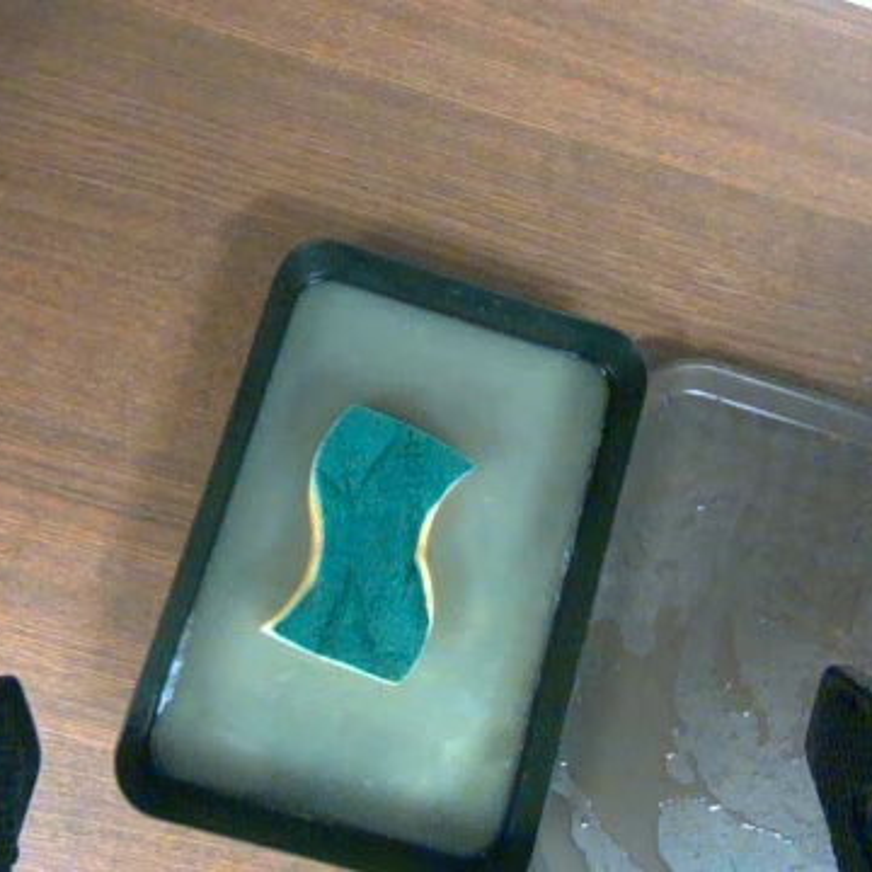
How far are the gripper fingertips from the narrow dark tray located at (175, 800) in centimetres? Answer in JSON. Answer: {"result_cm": 30.8}
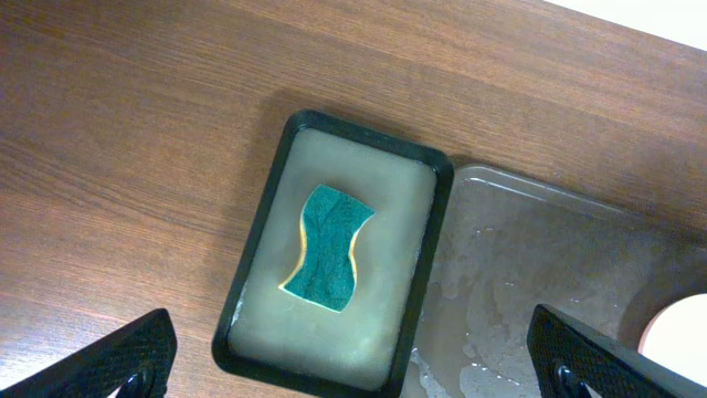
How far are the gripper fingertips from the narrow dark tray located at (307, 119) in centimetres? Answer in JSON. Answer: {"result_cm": 32.8}
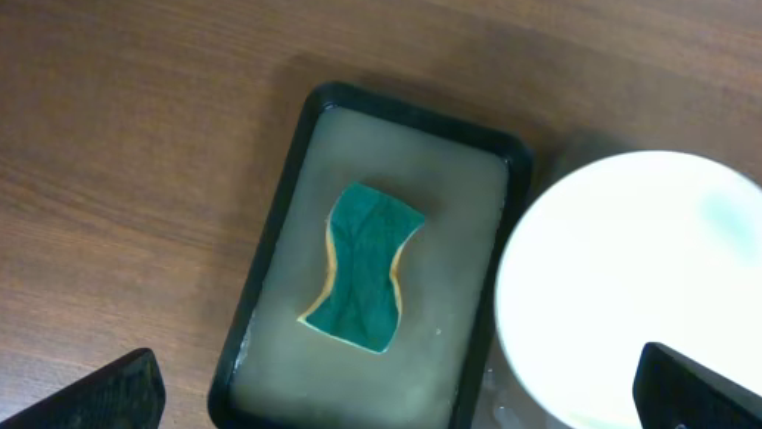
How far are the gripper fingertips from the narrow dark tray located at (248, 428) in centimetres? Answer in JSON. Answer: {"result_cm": 31.4}
